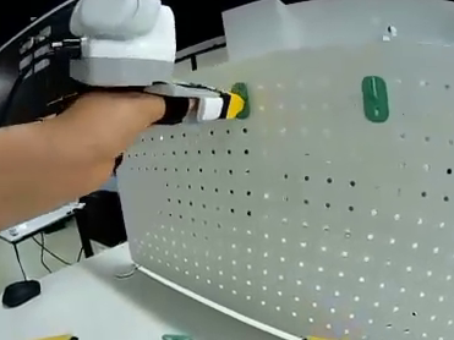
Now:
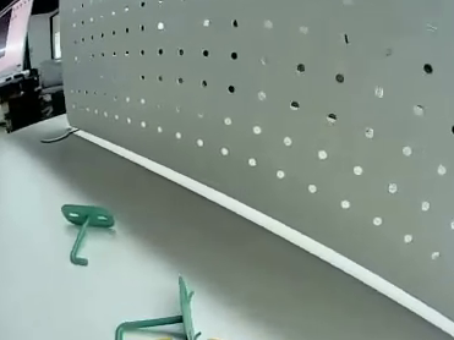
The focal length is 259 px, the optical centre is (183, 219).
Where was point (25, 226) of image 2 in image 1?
out of view
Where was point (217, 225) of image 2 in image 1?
[247, 336]
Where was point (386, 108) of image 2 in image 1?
[324, 277]
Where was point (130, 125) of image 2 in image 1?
[188, 275]
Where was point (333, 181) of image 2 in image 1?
[303, 311]
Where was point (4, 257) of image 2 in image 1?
out of view
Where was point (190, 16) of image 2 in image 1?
[223, 223]
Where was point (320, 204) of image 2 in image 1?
[299, 321]
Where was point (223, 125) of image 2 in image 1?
[246, 284]
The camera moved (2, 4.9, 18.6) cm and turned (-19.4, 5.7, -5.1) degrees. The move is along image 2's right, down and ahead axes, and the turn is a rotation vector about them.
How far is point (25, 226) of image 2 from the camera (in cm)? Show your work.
Match in image 1: out of view, so can't triangulate
Depth: about 19.7 cm
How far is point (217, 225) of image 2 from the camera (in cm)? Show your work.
Match in image 1: (247, 336)
Lens distortion: too large to triangulate
Depth: about 20.6 cm
